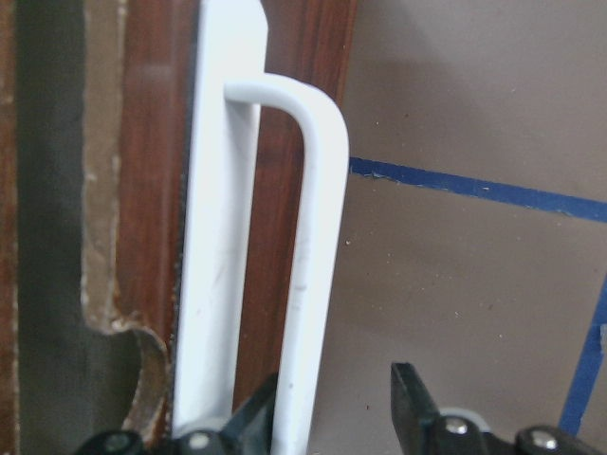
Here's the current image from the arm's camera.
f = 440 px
[request] In this photo, does the spot at pixel (9,72) lie less than 7 cm from the point the shot was taken from?
[reply] no
[request] In this photo, does the spot at pixel (319,171) lie less than 5 cm from the point the shot was taken from?
[reply] no
[request] In this photo, does the spot at pixel (412,21) lie less than 10 cm from the point the shot was taken from?
[reply] no
[request] In this photo, does the spot at pixel (206,433) lie less than 6 cm from the point the shot was taken from?
[reply] no
[request] In this photo, does the spot at pixel (339,379) lie less than 50 cm from the point the shot was taken from?
[reply] yes
[request] In this photo, does the spot at pixel (511,388) lie less than 60 cm from the point the shot was taken from?
[reply] yes
[request] Estimate the true distance between the spot at pixel (319,171) and the spot at pixel (206,433).
[reply] approximately 7.3 cm
